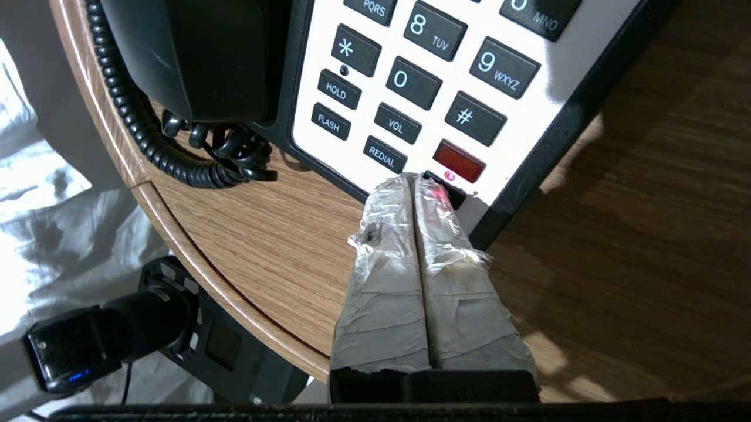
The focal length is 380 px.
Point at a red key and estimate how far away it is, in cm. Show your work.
Location: (458, 162)
Edges: (437, 148), (480, 174)
Apparent size = sqrt((480 - 437)**2 + (174 - 148)**2) = 50 px
Actual size ~ 1.4 cm
Distance from the camera = focal length * actual size / apparent size = 380 * 1.4 / 50 = 10.6 cm
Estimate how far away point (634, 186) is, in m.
0.12
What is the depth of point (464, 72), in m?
0.10
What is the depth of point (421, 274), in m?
0.09
